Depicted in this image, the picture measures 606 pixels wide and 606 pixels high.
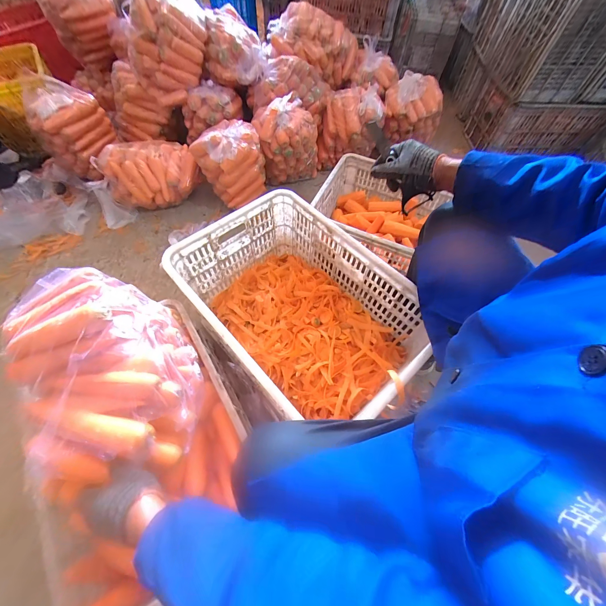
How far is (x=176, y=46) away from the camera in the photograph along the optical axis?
1156 mm

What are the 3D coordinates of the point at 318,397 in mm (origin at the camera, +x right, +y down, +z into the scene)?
(43, 261, 764)

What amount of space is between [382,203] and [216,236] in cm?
61.6

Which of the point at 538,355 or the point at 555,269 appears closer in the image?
the point at 538,355

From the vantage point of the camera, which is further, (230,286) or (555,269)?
(230,286)

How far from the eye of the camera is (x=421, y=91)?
3.919ft

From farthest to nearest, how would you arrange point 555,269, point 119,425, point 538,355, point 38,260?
point 38,260 → point 119,425 → point 555,269 → point 538,355

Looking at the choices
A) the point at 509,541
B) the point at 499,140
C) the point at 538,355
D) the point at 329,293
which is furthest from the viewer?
the point at 499,140

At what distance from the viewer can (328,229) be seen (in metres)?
0.766

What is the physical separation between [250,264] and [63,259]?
81.3cm

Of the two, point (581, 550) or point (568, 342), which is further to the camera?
point (568, 342)

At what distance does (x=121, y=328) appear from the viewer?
454 millimetres

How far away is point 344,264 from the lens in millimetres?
795

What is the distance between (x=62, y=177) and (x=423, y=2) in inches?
76.08

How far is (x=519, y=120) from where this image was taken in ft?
4.054

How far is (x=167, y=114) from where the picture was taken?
1442 mm

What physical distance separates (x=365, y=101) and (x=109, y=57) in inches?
54.04

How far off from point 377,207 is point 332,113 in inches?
23.09

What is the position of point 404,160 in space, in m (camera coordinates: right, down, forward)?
(0.185, -0.259, 0.503)

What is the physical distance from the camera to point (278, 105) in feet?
3.618

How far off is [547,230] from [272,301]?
66.6cm

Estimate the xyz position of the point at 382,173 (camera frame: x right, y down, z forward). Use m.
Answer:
(0.151, -0.245, 0.524)

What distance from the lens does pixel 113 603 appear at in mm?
440
